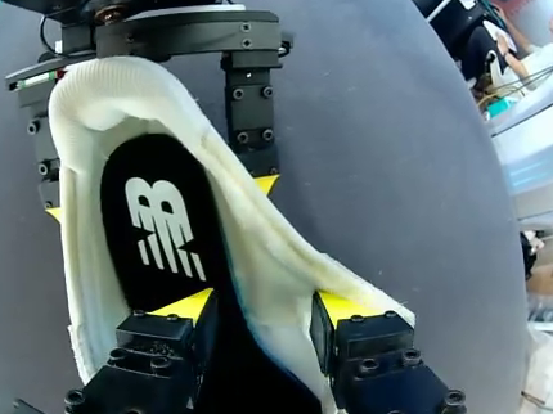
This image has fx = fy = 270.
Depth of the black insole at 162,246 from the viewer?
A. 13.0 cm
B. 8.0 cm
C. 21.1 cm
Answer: A
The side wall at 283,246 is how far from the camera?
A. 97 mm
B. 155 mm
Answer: A
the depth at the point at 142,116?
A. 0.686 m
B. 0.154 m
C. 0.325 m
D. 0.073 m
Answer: D
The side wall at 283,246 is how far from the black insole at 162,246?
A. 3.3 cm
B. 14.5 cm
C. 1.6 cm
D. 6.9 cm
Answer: D
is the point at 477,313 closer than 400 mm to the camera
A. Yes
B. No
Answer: A
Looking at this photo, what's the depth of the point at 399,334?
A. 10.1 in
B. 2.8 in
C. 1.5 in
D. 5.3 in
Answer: B
